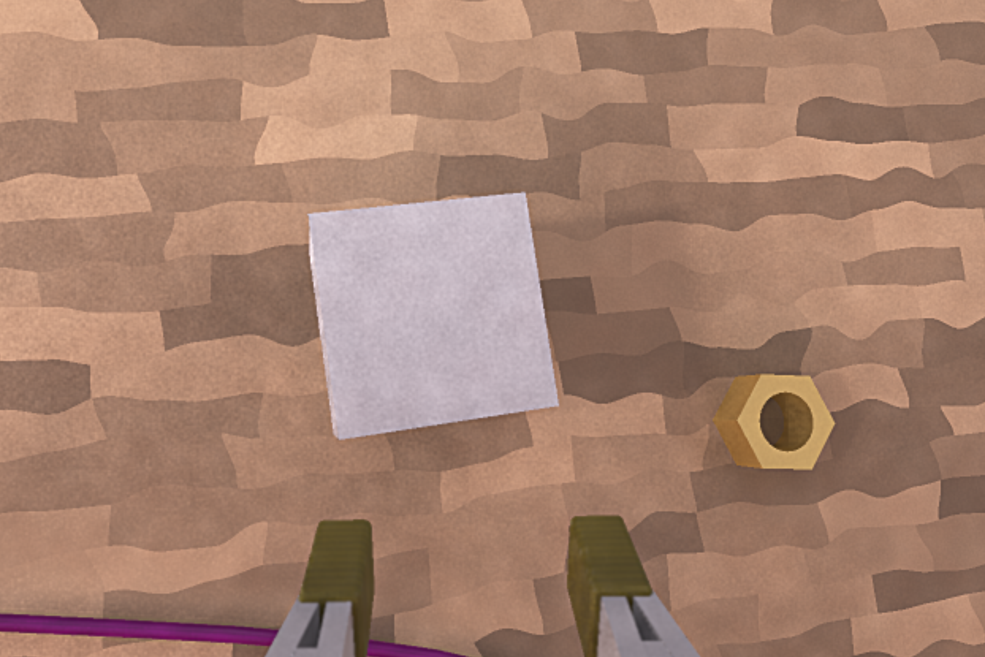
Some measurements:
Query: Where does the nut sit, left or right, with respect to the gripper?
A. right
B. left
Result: A
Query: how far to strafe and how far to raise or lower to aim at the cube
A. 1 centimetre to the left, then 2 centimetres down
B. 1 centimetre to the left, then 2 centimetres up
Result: B
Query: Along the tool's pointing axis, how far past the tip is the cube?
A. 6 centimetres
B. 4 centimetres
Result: A
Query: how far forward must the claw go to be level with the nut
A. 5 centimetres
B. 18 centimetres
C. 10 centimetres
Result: C
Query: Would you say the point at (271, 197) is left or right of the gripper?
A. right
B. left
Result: B
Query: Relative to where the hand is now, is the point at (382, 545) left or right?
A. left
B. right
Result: A
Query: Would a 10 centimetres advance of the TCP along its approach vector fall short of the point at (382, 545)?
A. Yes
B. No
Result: B
